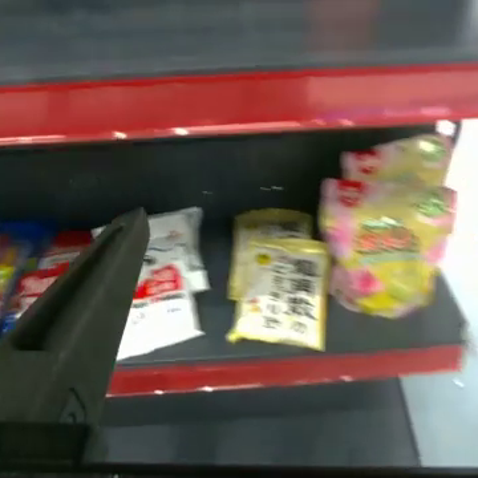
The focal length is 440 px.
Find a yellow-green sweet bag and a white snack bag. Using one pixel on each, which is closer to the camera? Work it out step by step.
Yellow-green sweet bag: pixel (389, 227), depth ≈ 58.0 cm
White snack bag: pixel (169, 287), depth ≈ 65.9 cm
Comparison: 58.0 < 65.9
Closer: yellow-green sweet bag
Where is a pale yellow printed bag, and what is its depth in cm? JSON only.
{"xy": [282, 278], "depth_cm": 68.6}
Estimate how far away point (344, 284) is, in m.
0.647
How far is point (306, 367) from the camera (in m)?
0.629
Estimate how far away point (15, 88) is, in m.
0.301
